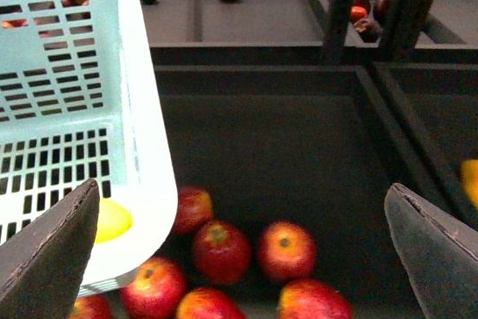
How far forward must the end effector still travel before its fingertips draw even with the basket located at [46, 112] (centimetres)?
Approximately 29.8 cm.
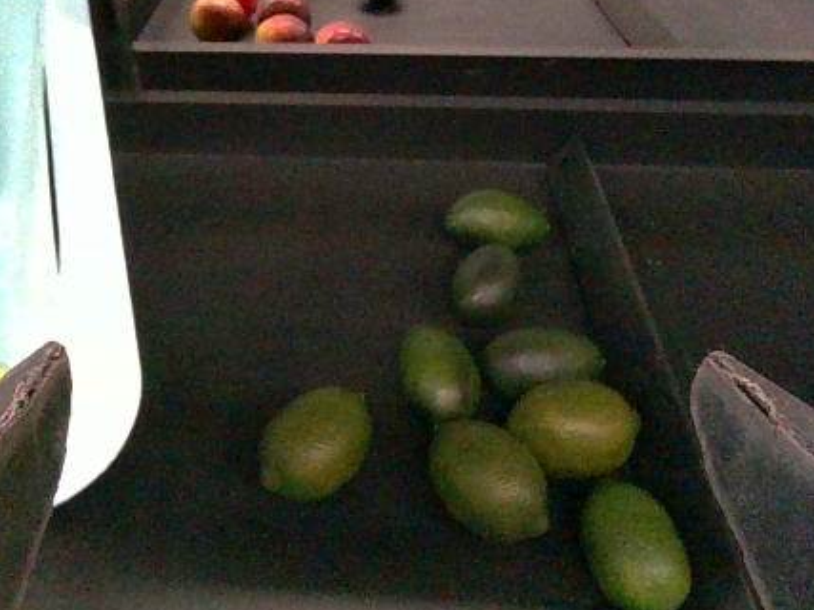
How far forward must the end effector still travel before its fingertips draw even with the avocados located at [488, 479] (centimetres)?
Approximately 25.0 cm.
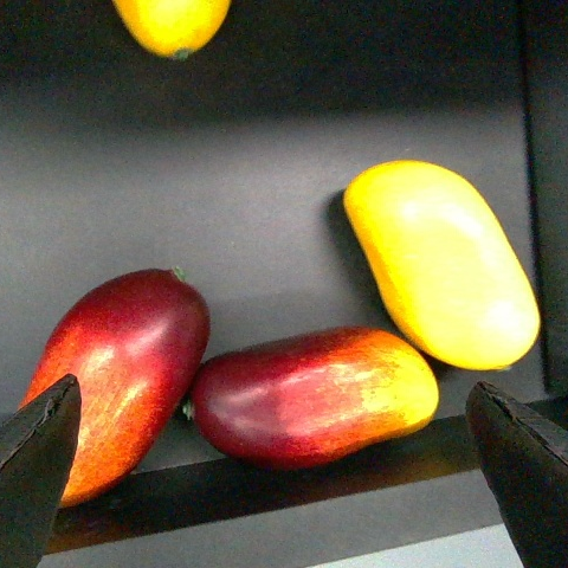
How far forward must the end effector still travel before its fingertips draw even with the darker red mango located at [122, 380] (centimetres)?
Approximately 7.0 cm.
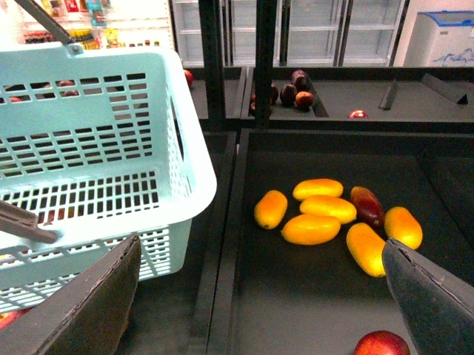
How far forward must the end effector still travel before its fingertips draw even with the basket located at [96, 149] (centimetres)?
Approximately 34.1 cm.
